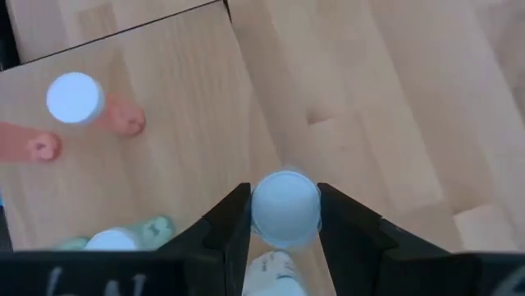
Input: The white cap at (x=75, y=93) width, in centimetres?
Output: About 2.7 centimetres, judging by the image.
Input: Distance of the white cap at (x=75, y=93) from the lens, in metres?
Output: It's 0.134 metres away.
